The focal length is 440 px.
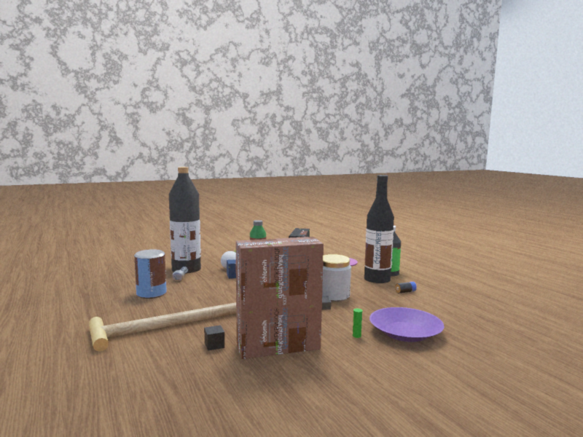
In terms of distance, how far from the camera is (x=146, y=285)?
1088 mm

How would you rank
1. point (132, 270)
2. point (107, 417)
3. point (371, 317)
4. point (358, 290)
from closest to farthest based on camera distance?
point (107, 417) → point (371, 317) → point (358, 290) → point (132, 270)

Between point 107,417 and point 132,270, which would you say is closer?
point 107,417

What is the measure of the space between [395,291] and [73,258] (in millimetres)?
1034

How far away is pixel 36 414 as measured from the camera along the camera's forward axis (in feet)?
2.103

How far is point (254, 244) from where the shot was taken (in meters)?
0.797

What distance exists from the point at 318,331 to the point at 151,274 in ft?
1.555

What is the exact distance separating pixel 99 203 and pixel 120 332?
6.219 feet

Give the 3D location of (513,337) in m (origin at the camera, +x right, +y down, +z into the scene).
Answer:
(0.461, 0.247, 0.911)

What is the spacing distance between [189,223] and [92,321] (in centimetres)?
44.0

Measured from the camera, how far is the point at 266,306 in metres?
0.802

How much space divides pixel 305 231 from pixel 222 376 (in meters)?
0.438

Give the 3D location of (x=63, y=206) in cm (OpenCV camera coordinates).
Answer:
(-128.2, -6.7, 246.1)

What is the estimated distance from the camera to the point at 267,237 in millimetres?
1785

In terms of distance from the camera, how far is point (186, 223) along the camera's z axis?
1.277 metres

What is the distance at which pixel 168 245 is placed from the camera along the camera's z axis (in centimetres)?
163.4

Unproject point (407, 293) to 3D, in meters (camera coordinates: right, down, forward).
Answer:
(0.307, 0.199, 1.157)

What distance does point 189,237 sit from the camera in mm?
1287

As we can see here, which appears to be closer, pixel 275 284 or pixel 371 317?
pixel 275 284

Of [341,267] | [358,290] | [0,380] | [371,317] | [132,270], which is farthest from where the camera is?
[132,270]

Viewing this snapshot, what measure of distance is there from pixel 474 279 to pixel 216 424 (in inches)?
36.56

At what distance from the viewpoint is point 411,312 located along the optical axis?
984 millimetres
